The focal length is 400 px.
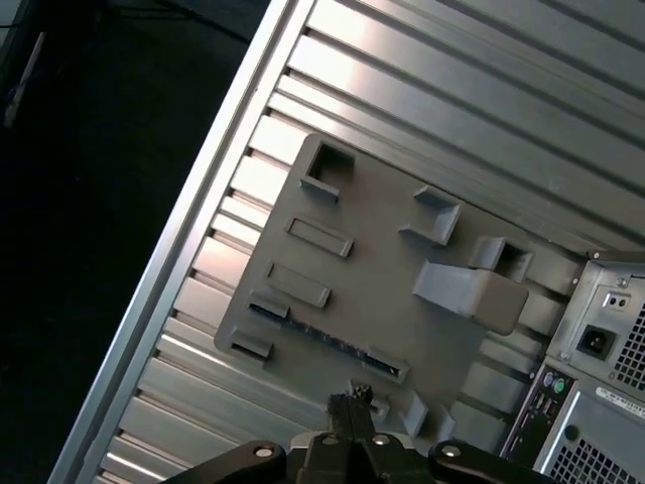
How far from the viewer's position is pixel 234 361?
0.354 m

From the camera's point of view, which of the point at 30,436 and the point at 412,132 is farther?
the point at 30,436

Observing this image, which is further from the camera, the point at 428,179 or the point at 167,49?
the point at 167,49

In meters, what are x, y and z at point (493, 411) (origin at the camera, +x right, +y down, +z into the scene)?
(0.156, 0.149, 0.360)

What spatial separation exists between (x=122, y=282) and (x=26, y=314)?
0.966ft

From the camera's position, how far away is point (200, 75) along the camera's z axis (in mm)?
1128

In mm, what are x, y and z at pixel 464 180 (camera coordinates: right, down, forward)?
(128, -59, 356)

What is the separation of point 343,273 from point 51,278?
3.672 feet

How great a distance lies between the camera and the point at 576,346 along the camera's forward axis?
0.334m

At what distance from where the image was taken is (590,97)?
1.169ft

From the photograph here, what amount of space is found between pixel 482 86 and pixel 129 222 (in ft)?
3.421

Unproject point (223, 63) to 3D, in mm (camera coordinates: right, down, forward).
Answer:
(-277, -523, 1126)

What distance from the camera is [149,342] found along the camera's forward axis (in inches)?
13.96

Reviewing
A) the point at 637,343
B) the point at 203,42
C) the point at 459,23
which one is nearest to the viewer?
the point at 637,343

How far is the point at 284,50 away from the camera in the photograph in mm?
354

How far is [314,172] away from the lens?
13.32 inches

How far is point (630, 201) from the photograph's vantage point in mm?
358

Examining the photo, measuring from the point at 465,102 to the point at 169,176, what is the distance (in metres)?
0.958

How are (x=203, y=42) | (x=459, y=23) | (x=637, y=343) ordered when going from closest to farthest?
(x=637, y=343), (x=459, y=23), (x=203, y=42)

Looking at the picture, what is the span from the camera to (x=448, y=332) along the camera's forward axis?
352mm

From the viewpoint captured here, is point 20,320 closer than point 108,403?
No

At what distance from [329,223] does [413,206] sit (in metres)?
0.075

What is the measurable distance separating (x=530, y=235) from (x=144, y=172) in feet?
3.464
